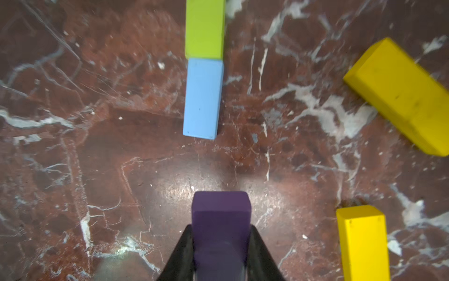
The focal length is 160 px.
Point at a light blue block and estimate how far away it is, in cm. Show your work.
Pixel: (202, 100)
Endpoints: (185, 96), (220, 100)
Size in the image = √((220 − 185)² + (100 − 96)²) = 35 px
Real size ≈ 3.0 cm
Distance from the camera = focal length × real size ÷ size in the image = 160 × 3.0 ÷ 35 = 13.7 cm
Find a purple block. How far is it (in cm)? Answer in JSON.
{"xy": [221, 209], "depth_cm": 7.7}
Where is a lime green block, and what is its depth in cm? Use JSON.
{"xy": [204, 29], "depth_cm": 12.4}
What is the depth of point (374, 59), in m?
0.114
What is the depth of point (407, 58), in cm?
11.2
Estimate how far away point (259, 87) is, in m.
0.140
